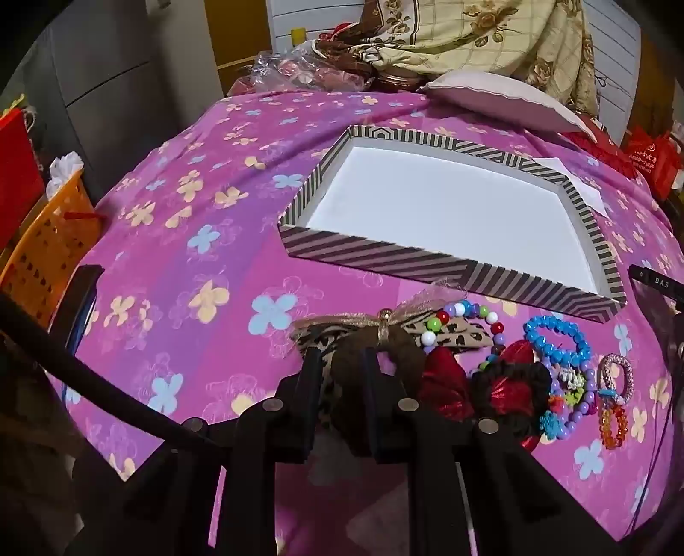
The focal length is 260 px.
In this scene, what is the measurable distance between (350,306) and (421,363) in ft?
0.245

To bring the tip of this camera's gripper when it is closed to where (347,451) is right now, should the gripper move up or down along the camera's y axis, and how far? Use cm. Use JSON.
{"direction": "down", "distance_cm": 6.5}

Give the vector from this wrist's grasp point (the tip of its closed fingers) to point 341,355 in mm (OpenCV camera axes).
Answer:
(0, 4, 17)

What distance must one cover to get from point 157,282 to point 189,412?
14.3 cm

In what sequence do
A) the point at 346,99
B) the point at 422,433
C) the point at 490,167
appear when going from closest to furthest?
the point at 422,433 → the point at 490,167 → the point at 346,99

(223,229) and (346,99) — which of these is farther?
(346,99)

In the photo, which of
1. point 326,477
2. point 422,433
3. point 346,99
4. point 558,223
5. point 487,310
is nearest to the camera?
point 422,433

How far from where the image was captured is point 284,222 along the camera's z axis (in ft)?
0.680

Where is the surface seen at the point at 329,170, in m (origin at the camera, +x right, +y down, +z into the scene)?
(-0.015, -0.133, 0.280)

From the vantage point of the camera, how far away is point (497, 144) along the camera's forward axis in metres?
0.376

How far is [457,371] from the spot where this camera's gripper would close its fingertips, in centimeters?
6.8

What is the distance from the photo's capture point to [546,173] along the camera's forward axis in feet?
0.868

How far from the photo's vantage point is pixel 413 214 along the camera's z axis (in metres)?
0.251

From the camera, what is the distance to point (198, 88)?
3.353ft

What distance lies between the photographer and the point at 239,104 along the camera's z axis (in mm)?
534

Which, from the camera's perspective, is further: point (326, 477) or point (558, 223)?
point (558, 223)

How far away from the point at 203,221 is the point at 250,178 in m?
0.086

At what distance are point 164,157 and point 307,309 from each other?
1.751ft

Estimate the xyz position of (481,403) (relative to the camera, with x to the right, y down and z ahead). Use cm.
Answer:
(7.8, 6.5, 12.2)

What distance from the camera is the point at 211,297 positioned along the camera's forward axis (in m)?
0.207

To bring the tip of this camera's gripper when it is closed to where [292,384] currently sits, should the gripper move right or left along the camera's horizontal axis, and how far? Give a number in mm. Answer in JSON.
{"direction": "left", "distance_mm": 19}

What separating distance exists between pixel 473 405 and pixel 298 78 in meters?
0.972

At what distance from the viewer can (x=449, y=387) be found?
0.442 ft

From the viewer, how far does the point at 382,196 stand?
0.270m

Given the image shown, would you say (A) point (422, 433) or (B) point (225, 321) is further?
(B) point (225, 321)

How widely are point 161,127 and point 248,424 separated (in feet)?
4.796

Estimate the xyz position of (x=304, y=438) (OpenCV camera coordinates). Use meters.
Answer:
(-0.011, 0.045, 0.069)
